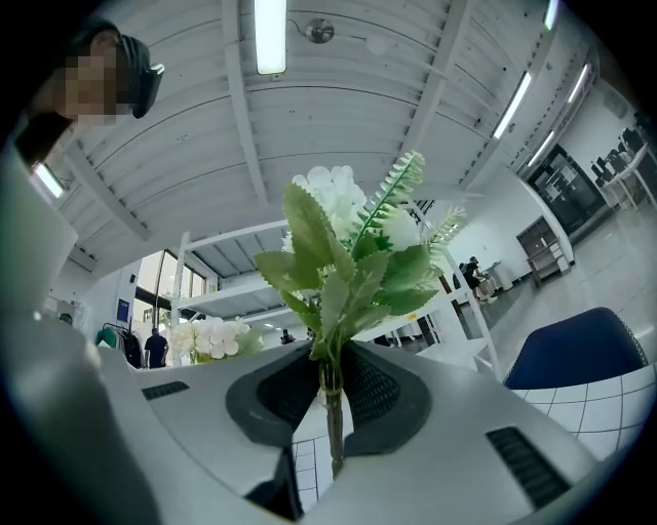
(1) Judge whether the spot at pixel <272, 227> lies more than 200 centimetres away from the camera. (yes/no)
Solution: no
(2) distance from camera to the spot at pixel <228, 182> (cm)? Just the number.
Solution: 153.8
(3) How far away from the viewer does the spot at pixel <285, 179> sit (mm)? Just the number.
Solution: 1803
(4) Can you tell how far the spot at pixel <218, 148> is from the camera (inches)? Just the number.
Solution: 45.6
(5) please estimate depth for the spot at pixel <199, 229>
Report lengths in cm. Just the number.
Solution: 184.4
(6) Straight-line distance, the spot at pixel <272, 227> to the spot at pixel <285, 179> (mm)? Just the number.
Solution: 1138
